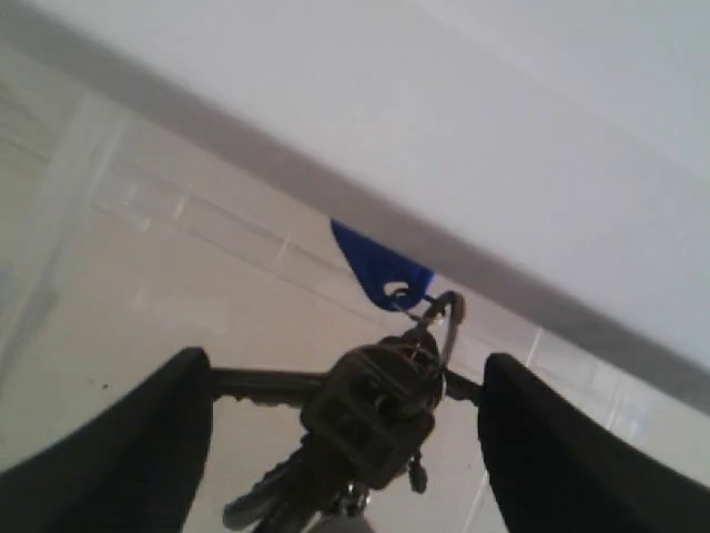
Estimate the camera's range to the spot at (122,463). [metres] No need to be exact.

0.08 metres

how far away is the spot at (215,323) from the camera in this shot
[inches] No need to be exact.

11 inches

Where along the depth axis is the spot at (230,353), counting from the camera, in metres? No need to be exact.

0.27 metres

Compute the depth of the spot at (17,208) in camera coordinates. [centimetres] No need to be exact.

26 centimetres

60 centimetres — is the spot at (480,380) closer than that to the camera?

yes

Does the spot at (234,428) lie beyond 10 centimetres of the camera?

yes

